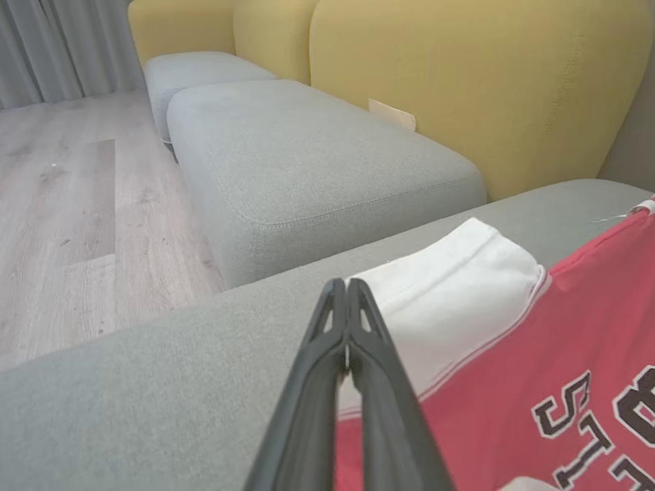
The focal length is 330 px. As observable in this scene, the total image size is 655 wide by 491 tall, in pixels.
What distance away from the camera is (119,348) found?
12.18 inches

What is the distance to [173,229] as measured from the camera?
115.2 cm

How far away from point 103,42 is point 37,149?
4.874ft

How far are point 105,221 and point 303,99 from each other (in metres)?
0.813

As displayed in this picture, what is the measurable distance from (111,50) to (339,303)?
3.662 m

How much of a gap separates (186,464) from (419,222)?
1.756 feet

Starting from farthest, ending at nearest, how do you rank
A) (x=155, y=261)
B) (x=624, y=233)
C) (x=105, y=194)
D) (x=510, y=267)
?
(x=105, y=194) > (x=155, y=261) > (x=624, y=233) > (x=510, y=267)

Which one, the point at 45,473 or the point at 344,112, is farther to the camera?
the point at 344,112

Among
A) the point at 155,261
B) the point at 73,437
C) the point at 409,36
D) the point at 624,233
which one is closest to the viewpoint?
the point at 73,437

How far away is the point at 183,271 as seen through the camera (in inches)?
38.02

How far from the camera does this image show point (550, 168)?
2.225ft

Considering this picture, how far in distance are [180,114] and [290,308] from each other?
101.1cm

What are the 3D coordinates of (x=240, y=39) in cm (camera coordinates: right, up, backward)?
(-55.8, 133.0, -219.8)

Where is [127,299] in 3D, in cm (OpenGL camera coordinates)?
(-51.9, -14.1, -87.6)

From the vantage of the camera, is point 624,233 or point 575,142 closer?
point 624,233

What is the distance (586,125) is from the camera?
2.131 feet

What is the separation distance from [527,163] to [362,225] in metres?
0.398

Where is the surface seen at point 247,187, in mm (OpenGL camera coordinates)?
(-143, 103, -608)

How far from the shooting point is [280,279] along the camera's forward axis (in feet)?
1.267

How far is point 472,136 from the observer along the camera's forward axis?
2.531ft

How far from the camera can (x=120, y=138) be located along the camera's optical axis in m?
1.961

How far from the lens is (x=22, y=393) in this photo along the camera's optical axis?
26.9cm

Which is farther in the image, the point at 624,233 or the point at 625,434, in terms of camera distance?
the point at 624,233
